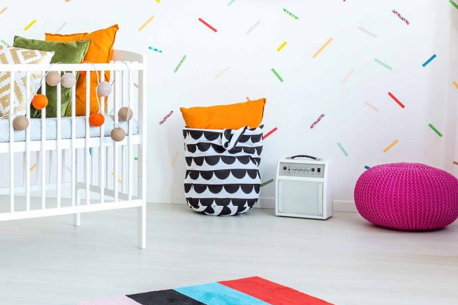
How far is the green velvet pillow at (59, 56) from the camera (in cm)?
280.9
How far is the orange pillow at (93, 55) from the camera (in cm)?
292.0
